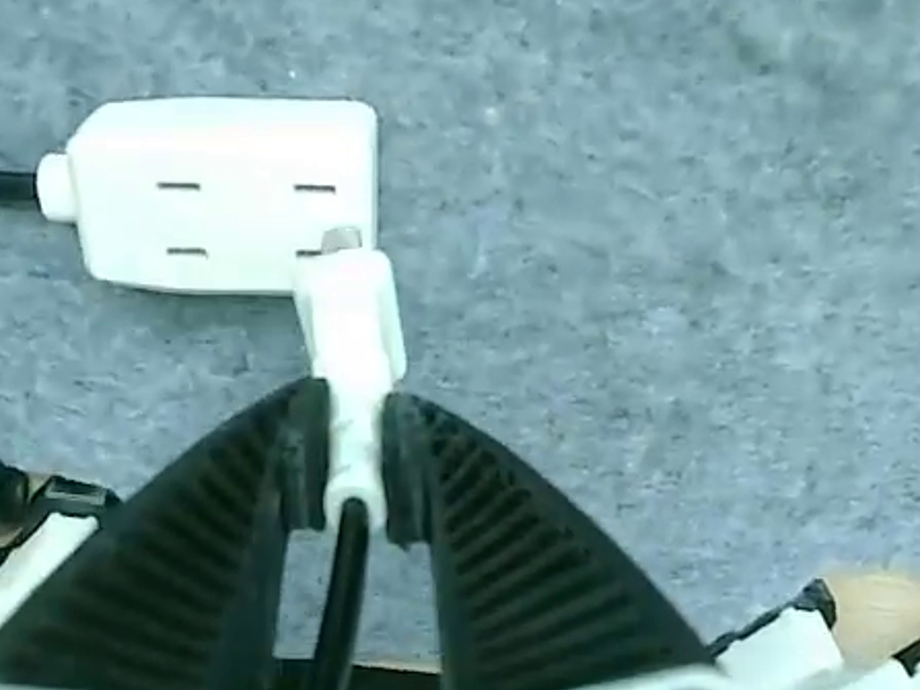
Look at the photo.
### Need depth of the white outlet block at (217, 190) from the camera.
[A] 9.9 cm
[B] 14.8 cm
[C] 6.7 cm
[B] 14.8 cm

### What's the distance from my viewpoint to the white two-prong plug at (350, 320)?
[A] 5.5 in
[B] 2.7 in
[A] 5.5 in

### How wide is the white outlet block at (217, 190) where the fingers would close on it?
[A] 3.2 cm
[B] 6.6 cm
[A] 3.2 cm

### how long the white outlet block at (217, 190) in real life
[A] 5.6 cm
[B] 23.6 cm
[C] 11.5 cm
[A] 5.6 cm

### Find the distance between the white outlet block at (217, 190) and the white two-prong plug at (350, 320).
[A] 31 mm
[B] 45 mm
[A] 31 mm

